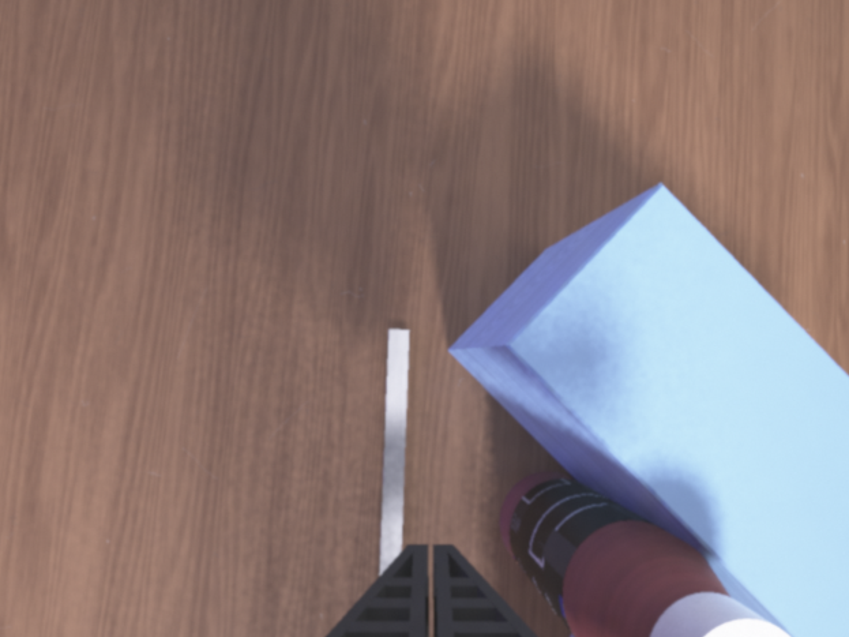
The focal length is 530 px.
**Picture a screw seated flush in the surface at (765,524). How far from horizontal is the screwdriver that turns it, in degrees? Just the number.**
90

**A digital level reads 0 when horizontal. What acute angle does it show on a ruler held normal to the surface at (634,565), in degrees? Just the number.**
19

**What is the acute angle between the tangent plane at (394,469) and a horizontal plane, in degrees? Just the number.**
0

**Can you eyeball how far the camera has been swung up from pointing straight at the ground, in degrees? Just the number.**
8

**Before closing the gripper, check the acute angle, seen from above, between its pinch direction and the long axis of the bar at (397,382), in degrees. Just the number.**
88

